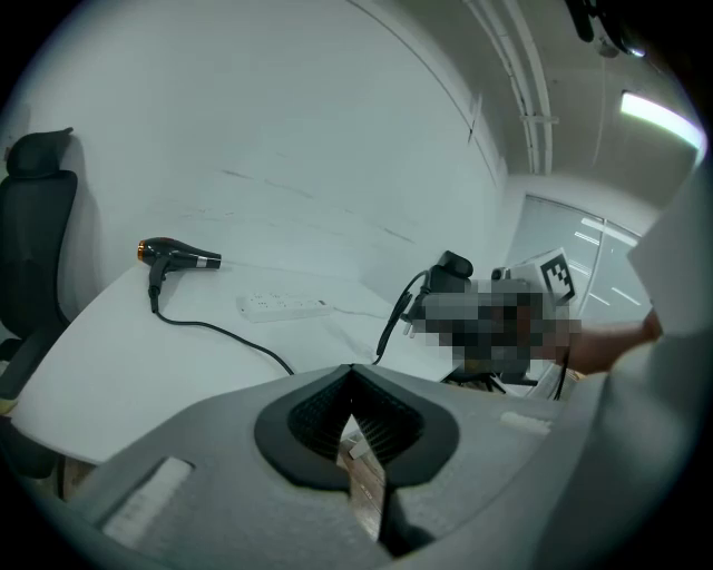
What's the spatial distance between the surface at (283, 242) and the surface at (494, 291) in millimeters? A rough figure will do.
Best guess: 646 mm.
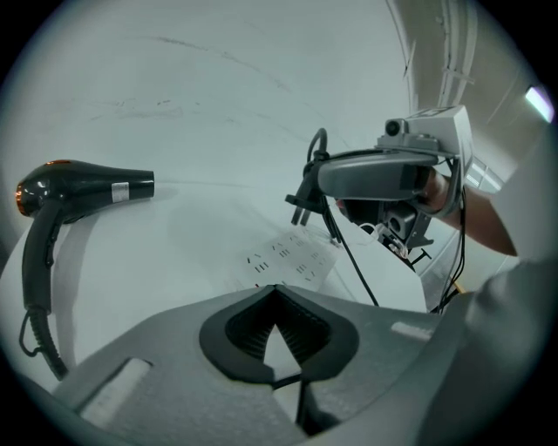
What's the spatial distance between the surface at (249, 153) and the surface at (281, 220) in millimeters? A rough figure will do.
Best guess: 213 mm.
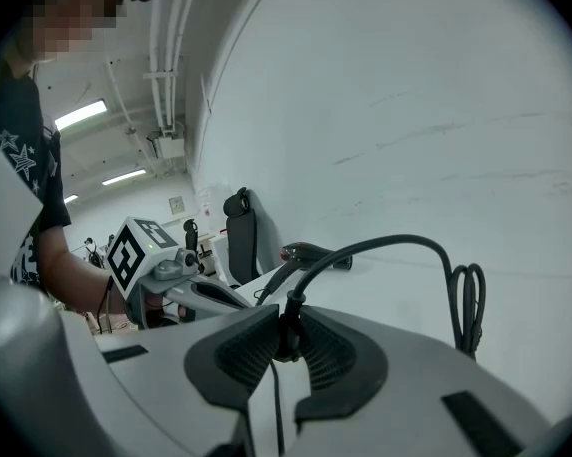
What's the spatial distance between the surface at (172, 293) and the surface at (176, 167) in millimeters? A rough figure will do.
Best guess: 5390 mm.
